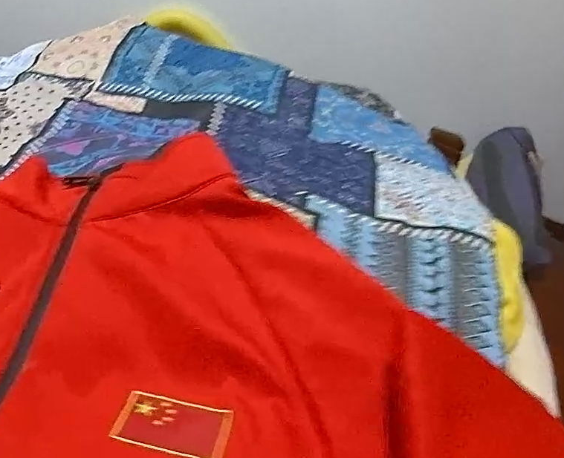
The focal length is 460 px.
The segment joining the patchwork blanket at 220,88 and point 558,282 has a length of 140.0 centimetres.
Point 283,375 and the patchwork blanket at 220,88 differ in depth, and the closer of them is point 283,375.
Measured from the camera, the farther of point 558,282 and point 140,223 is point 558,282.
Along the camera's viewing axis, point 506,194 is 135.7 centimetres out.
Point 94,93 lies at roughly 61.5 centimetres from the camera.
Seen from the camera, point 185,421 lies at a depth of 23.2 centimetres.
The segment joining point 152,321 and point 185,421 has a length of 7.3 centimetres.
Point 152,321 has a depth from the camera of 27.8 centimetres.
